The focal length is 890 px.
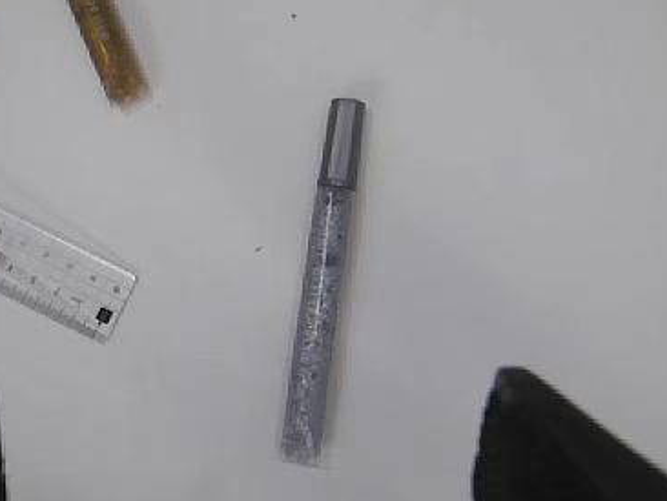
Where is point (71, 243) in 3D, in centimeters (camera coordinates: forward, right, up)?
(33.1, -9.9, 0.3)

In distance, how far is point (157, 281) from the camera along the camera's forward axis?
33.0 centimetres

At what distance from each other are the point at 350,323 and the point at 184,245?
0.222 feet

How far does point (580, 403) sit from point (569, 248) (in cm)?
5.3

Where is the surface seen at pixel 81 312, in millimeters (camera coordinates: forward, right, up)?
(329, -94, -23)

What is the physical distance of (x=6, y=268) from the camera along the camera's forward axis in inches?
12.93

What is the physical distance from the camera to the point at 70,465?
0.329 m

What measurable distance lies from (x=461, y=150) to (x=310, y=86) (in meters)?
0.060

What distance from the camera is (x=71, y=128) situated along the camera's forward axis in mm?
335

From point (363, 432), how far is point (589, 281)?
9.4cm

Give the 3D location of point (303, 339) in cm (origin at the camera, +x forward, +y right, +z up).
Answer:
(31.5, -1.1, -3.1)

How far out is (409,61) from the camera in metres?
0.328

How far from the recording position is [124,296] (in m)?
0.329

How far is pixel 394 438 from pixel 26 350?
14.0 cm

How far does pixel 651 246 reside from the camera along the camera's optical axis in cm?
32.0

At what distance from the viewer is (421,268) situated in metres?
0.324

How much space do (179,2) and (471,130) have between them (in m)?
0.120

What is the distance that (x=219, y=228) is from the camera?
12.97 inches
